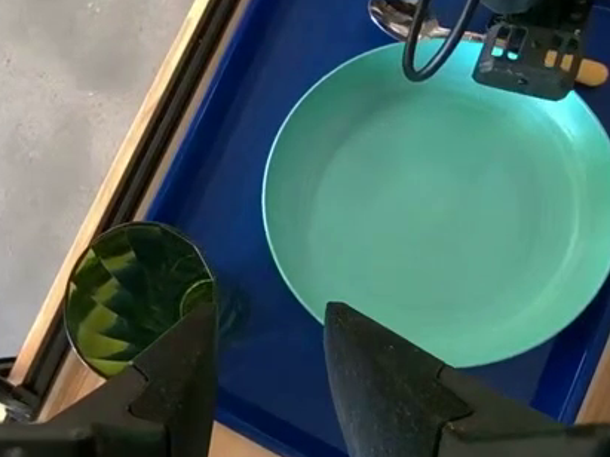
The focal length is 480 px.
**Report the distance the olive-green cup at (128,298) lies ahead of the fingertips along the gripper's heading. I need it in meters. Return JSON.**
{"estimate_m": 0.195}

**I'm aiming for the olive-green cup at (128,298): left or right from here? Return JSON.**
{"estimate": "left"}

